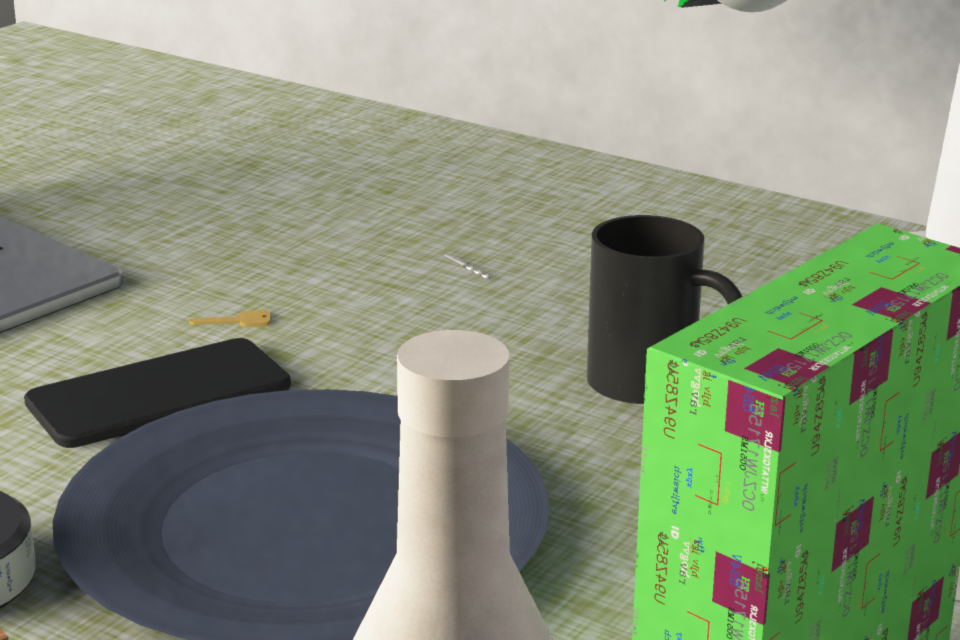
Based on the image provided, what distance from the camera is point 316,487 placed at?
0.996 metres

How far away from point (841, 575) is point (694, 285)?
0.380 meters

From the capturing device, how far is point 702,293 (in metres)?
1.242

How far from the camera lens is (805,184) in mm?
1400

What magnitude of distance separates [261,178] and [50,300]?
279mm

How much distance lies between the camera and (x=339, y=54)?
1617 mm

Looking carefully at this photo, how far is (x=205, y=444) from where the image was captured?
1026mm

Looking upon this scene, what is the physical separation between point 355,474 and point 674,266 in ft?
0.736

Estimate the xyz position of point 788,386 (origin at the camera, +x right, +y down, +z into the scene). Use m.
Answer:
(0.110, 0.024, 0.640)

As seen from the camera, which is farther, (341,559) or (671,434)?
(341,559)

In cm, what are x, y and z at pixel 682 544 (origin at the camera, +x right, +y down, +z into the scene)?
(7.7, 8.6, 68.8)

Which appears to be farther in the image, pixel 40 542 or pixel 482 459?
pixel 40 542

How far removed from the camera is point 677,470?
2.223 ft

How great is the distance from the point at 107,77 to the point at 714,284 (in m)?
0.802

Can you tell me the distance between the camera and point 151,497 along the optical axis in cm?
97.9

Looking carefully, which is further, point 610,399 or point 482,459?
point 610,399

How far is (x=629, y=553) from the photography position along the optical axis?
94.5cm
